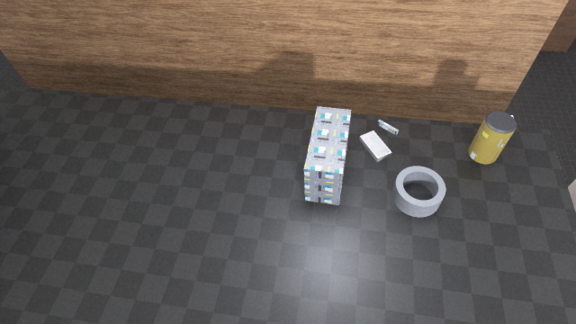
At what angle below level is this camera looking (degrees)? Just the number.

53

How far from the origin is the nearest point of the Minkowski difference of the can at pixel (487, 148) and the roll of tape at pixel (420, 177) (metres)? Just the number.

0.130

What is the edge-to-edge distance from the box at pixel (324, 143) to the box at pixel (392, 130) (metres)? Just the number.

0.107

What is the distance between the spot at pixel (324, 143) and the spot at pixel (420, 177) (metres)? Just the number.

0.246

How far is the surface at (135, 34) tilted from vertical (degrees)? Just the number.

0

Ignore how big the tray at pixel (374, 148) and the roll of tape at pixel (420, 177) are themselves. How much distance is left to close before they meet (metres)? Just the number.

0.072

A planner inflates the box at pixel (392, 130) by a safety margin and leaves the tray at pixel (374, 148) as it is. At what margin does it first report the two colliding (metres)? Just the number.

0.033

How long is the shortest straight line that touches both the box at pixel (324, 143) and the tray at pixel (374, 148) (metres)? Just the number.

0.036

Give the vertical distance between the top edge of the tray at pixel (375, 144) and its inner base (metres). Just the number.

0.010

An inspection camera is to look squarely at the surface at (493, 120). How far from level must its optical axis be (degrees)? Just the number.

89

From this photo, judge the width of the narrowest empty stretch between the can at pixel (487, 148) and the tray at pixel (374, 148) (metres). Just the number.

0.188

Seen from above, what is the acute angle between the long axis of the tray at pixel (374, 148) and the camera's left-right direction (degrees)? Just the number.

65

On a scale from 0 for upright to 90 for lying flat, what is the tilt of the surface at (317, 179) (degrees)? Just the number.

0

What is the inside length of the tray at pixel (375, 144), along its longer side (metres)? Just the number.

0.074

